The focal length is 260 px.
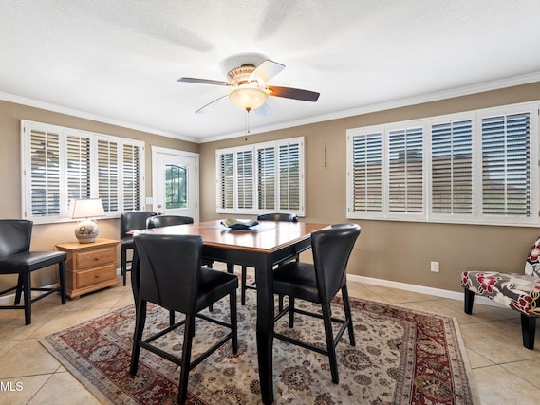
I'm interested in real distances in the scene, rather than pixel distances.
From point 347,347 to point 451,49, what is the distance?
99.7 inches

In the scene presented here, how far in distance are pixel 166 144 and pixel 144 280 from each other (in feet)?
11.7

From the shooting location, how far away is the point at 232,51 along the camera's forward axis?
2.09 metres

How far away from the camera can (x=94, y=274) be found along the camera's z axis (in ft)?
10.2

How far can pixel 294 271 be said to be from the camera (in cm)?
196

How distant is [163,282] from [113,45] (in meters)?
1.85

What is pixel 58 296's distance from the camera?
300 centimetres

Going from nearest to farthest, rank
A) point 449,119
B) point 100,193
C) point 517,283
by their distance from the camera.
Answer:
point 517,283 < point 449,119 < point 100,193

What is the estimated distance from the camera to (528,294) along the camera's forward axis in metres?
2.12

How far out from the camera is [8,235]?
8.53ft

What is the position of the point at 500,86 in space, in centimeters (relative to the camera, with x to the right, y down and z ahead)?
(241, -121, 285)

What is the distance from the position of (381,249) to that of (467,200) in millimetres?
1098

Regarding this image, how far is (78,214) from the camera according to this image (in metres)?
3.04

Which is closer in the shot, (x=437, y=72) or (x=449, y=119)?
(x=437, y=72)

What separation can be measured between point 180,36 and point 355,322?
2803mm

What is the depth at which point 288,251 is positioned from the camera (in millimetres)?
1693

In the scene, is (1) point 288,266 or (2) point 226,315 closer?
(1) point 288,266

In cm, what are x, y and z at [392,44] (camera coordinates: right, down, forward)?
(95, -124, 209)

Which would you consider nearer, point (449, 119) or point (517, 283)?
point (517, 283)

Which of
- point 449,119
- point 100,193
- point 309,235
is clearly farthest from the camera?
point 100,193

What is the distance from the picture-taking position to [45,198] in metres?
3.10

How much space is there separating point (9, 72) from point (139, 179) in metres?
2.05

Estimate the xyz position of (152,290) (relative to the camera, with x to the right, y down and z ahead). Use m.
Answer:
(-0.73, 0.55, 1.58)
